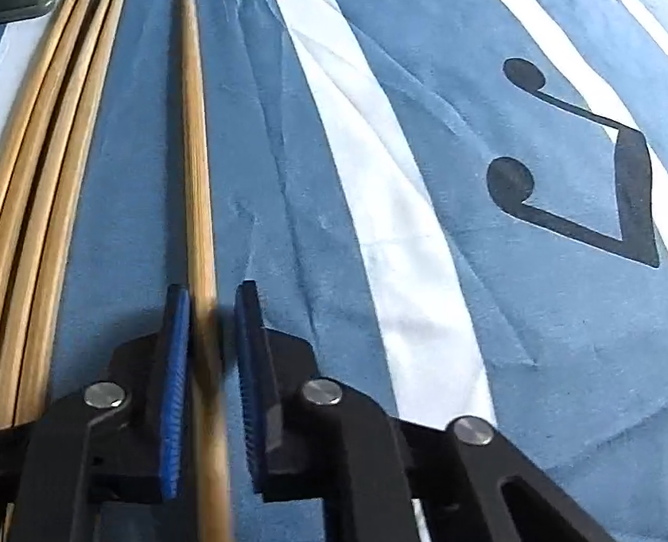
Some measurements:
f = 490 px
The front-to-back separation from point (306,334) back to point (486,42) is 7.7 centimeters.
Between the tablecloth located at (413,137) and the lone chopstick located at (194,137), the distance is 7.9 centimeters.
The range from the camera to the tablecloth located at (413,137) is 17.3 centimeters.
